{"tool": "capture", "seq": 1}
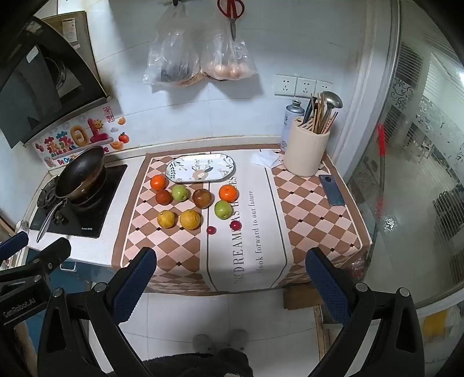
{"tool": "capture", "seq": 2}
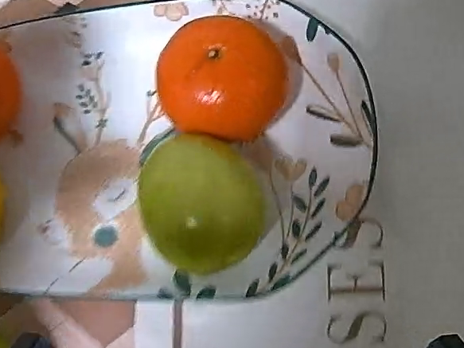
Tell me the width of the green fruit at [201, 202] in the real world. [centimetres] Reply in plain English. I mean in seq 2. Around 5.3 cm across.
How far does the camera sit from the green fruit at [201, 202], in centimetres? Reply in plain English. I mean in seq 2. The green fruit at [201, 202] sits about 19.5 cm away.
